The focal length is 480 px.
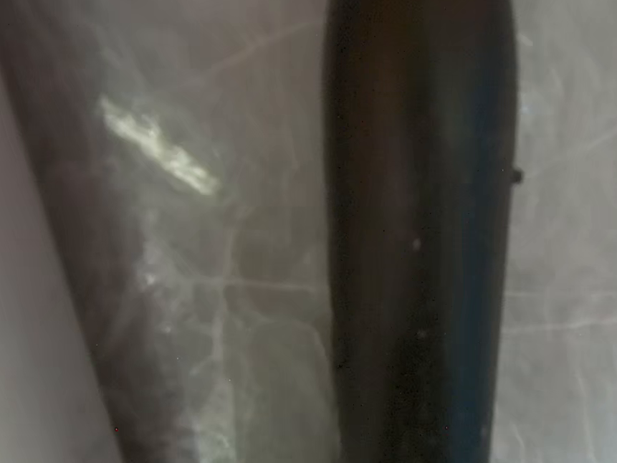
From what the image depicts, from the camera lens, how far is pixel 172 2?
67 millimetres

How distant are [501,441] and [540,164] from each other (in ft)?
0.172

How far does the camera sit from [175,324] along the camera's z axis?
8.2cm

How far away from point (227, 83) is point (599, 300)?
7.0 cm

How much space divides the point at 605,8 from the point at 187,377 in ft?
0.275

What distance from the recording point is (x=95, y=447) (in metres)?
0.075

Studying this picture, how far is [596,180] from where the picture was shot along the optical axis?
7.1cm

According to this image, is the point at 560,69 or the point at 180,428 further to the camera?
the point at 180,428

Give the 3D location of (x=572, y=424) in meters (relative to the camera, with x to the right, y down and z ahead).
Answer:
(0.053, 0.037, 0.087)

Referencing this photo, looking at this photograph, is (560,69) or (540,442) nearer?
(560,69)

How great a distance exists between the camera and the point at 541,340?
0.081 m

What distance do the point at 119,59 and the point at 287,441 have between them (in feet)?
0.206

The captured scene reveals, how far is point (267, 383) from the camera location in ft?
0.279

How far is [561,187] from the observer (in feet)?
0.234

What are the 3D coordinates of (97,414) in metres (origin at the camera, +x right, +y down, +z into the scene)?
(-0.029, 0.025, 0.077)

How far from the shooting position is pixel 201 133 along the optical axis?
7.2 centimetres
